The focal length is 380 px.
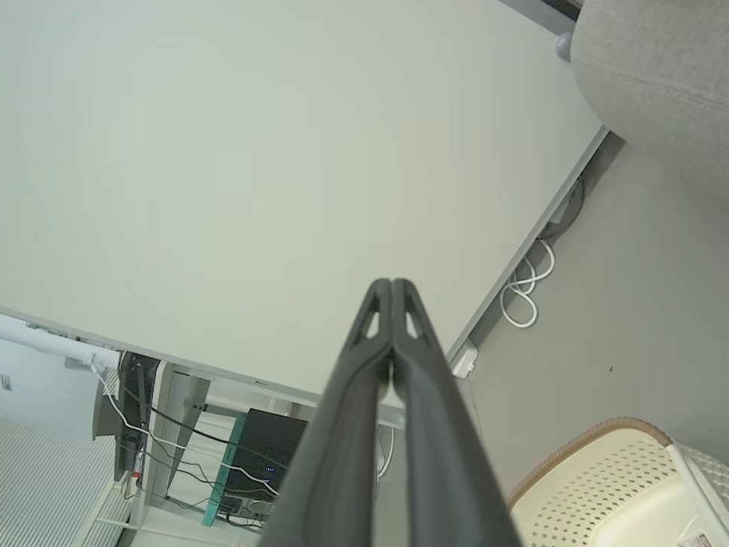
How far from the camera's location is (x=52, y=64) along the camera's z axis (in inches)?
24.10

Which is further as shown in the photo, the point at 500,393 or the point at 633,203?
the point at 500,393

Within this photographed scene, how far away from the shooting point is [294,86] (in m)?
0.633

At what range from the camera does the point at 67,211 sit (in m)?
0.751

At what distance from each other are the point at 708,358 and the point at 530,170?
434 millimetres

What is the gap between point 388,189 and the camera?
0.727m

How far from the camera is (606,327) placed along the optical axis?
0.605m

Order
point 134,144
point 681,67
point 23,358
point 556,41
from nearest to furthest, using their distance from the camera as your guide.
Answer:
1. point 681,67
2. point 556,41
3. point 134,144
4. point 23,358

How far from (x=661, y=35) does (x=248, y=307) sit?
2.748 ft

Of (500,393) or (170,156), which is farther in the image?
(500,393)

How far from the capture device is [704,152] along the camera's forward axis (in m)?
0.221

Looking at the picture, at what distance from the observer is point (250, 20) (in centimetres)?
58.3

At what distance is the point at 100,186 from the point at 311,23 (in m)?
0.494

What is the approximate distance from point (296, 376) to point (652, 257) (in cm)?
83.9

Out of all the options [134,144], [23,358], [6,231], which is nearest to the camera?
[134,144]

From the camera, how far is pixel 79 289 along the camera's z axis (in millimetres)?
847

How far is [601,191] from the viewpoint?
2.356ft

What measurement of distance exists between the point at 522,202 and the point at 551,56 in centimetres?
26.6

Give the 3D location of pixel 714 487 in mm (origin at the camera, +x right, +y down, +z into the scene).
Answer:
(297, 183, 278)

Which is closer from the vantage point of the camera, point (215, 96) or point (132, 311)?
point (215, 96)

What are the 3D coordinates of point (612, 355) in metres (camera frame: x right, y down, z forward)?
(0.407, 0.135, 0.574)

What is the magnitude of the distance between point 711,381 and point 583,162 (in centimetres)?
45.1

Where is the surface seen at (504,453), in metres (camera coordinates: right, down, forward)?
(0.290, 0.374, 0.745)
